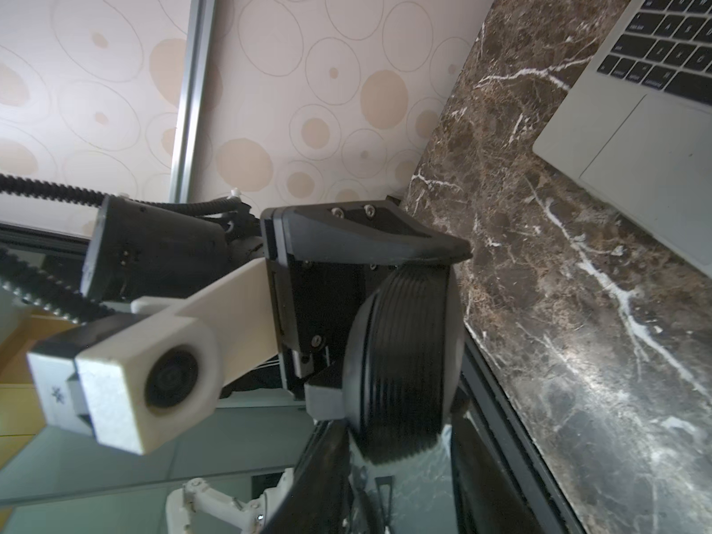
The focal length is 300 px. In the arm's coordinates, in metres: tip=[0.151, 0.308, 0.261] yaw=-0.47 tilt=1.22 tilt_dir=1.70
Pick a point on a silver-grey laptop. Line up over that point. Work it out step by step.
Silver-grey laptop: pixel (688, 128)
Going straight down, the gripper lands at: (402, 435)
Gap right in the picture ≈ 0.067 m
Gap up in the picture ≈ 0.204 m
Picture right, in the arm's axes = (cos(yaw), sin(yaw)) = (cos(-0.47), sin(-0.47)) = (0.892, -0.453)
Picture up, in the arm's axes = (-sin(yaw), cos(yaw)) = (0.453, 0.892)
Move = gap right × picture right + gap up × picture up = 0.067 × (0.892, -0.453) + 0.204 × (0.453, 0.892) = (0.152, 0.152) m
Target = tip + move = (0.151, 0.308) + (0.152, 0.152) = (0.303, 0.460) m
Length of the move = √(0.152² + 0.152²) = 0.215 m
Lined up already (within 0.02 m)? 0.215 ≥ 0.02, so no
